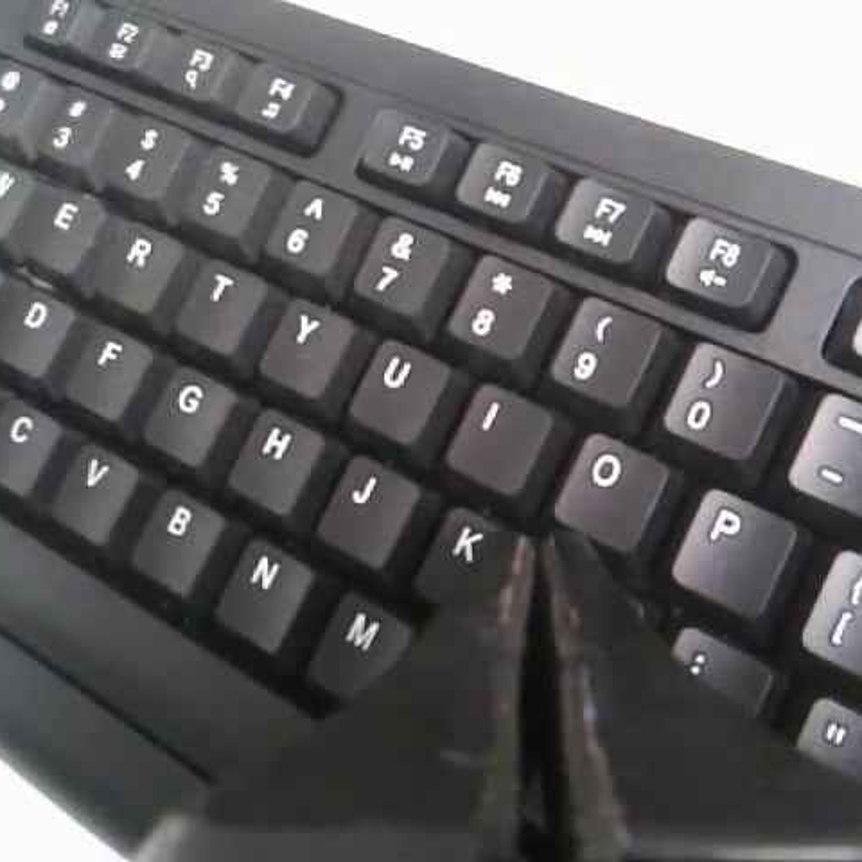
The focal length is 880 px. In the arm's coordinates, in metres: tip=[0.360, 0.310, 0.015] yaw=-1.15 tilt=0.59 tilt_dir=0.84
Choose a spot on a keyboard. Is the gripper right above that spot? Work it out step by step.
Keyboard: at (316, 315)
Where the gripper would land: (551, 638)
Gap right in the picture ≈ -0.042 m
Gap up in the picture ≈ 0.051 m
Picture right, in the arm's axes = (cos(yaw), sin(yaw)) = (cos(-1.15), sin(-1.15)) = (0.408, -0.913)
Picture up, in the arm's axes = (-sin(yaw), cos(yaw)) = (0.913, 0.408)
Move = gap right · picture right + gap up · picture up = -0.042 · (0.408, -0.913) + 0.051 · (0.913, 0.408) = (0.029, 0.059) m
Goal = tip + move = (0.360, 0.310) + (0.029, 0.059) = (0.389, 0.369) m
Distance to move = √(0.029² + 0.059²) = 0.066 m
Lined up (within 0.02 m)? 0.066 ≥ 0.02, so no
